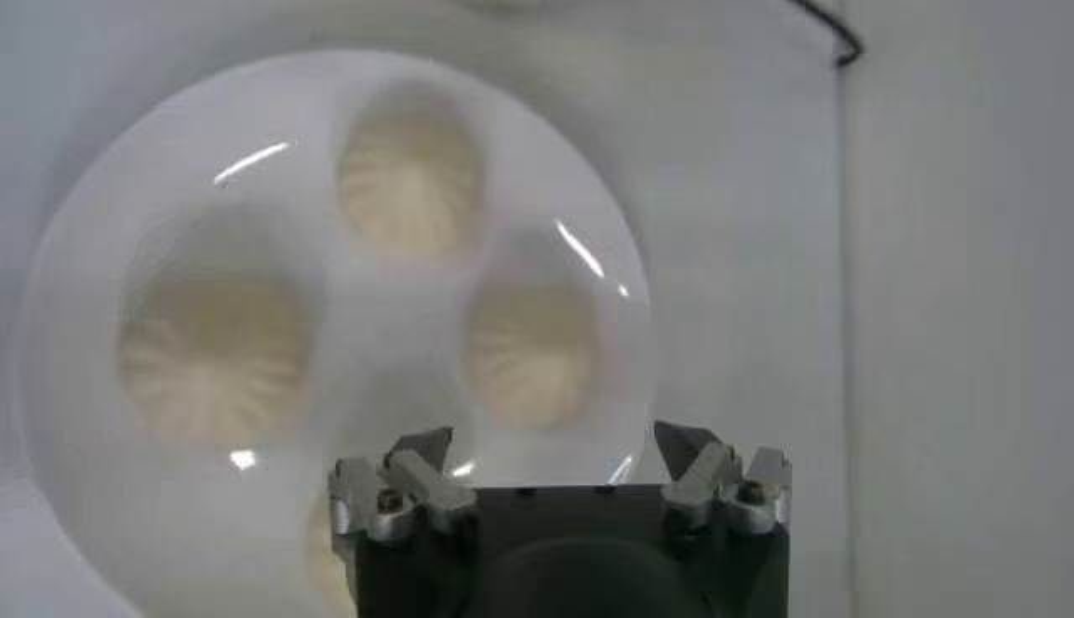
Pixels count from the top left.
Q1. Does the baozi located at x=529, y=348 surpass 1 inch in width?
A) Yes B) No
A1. A

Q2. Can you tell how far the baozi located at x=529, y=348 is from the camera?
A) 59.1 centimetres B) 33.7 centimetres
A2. B

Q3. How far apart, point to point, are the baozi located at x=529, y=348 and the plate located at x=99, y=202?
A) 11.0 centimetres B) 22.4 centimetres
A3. B

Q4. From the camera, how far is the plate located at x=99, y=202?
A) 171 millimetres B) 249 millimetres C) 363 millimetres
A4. B

